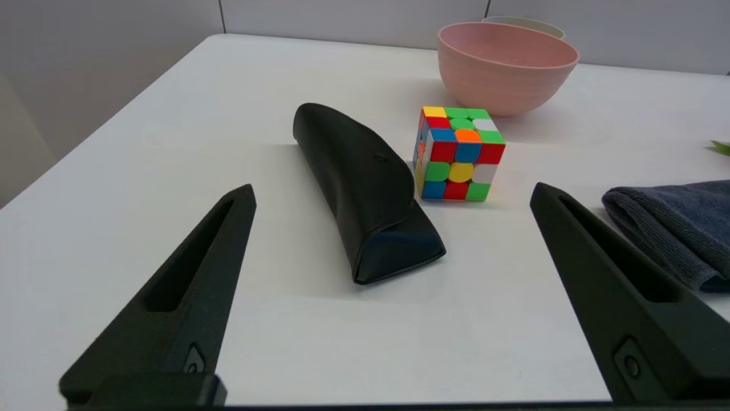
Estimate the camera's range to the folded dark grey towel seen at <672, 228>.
Roughly 24.7 cm.

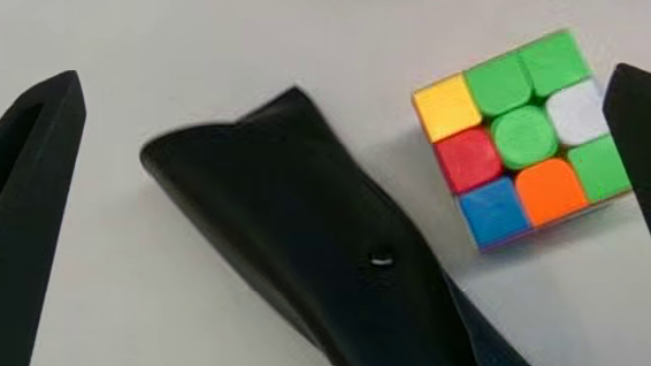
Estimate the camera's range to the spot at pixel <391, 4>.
Roughly 30.7 cm.

